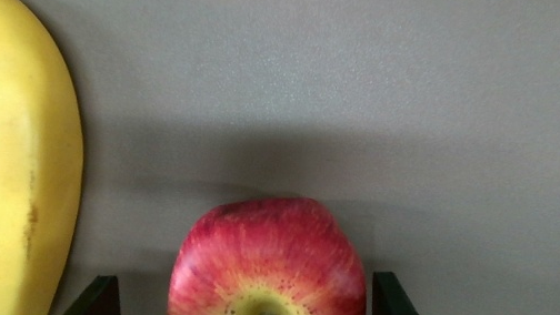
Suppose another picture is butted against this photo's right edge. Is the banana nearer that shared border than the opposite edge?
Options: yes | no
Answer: no
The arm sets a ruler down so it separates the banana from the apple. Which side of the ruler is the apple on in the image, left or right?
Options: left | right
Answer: right
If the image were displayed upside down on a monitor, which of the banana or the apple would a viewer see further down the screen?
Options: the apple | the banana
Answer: the banana
